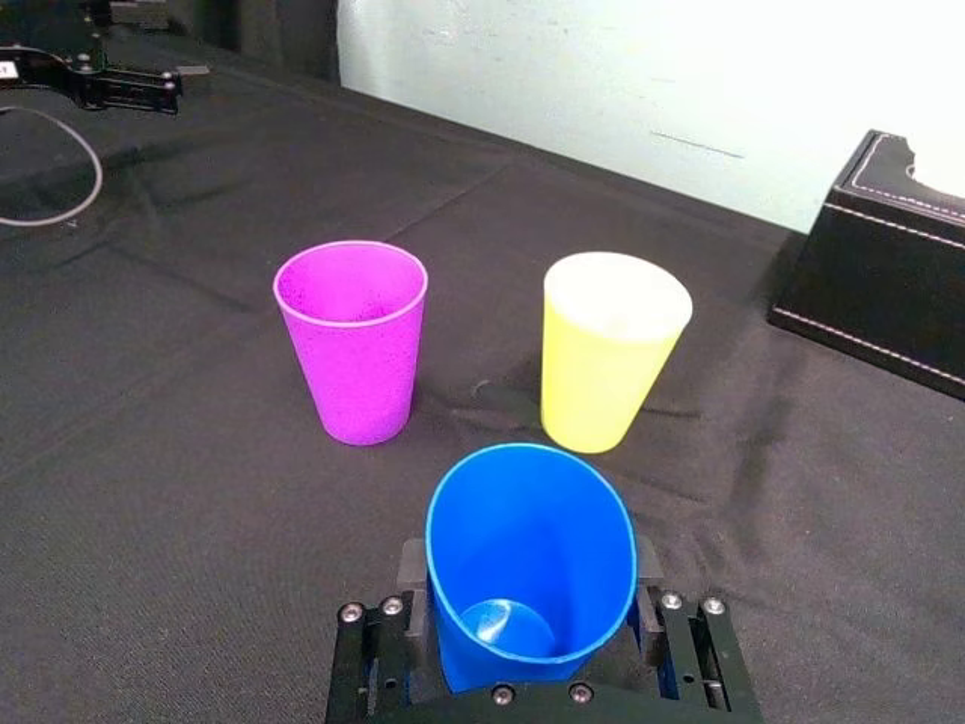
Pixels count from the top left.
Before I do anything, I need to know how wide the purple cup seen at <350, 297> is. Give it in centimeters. 5.5 centimeters.
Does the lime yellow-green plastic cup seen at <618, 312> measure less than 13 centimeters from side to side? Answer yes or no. Yes.
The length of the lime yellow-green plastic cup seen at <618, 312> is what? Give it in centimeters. 9.3 centimeters.
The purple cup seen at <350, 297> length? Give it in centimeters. 9.1 centimeters.
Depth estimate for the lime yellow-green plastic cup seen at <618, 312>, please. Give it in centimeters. 28.8 centimeters.
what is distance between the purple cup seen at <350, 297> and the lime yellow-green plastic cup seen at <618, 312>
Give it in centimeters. 13.0 centimeters.
